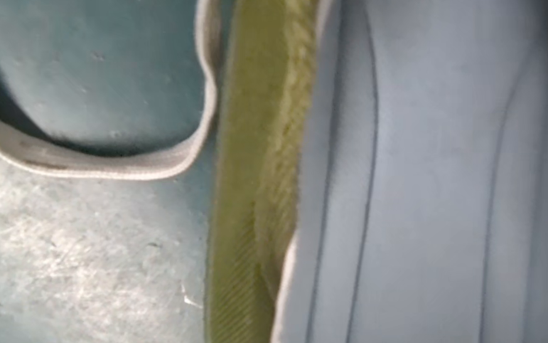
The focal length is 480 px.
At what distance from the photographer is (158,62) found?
0.136m

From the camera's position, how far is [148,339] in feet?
0.505

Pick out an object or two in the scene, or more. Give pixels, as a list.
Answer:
- pale blue insole (443, 158)

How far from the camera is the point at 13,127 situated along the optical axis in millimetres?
134

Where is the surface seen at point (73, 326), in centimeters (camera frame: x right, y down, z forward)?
(-6.2, 4.6, 15.0)

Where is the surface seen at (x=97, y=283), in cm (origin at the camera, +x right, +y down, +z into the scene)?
(-5.4, 3.2, 14.7)

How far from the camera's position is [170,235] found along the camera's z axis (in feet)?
0.482

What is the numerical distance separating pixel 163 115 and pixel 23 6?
42 mm

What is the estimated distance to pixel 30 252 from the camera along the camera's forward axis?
14.3cm

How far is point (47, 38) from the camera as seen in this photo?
13.1cm

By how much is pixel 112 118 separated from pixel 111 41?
0.019 m

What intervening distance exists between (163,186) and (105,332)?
4.9 centimetres

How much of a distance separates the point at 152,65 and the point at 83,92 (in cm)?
2.0

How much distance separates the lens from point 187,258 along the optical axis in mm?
149

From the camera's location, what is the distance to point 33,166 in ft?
0.431
